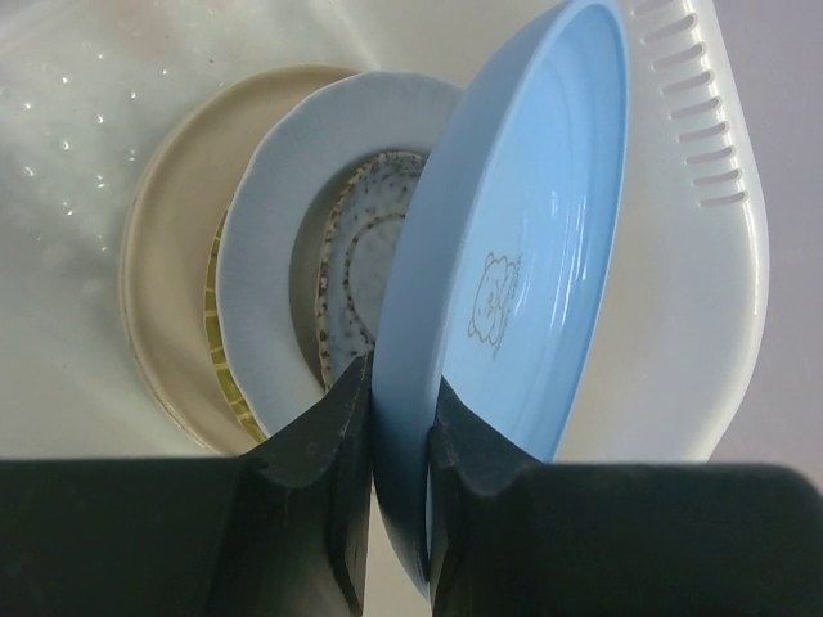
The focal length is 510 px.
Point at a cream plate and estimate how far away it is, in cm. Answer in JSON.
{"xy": [161, 275], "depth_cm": 20.8}
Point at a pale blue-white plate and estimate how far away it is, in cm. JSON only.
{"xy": [264, 275], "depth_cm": 17.9}
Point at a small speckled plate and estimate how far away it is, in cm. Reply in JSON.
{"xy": [367, 251], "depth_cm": 22.1}
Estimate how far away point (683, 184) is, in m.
0.234
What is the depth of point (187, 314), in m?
0.214
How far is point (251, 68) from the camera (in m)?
0.244
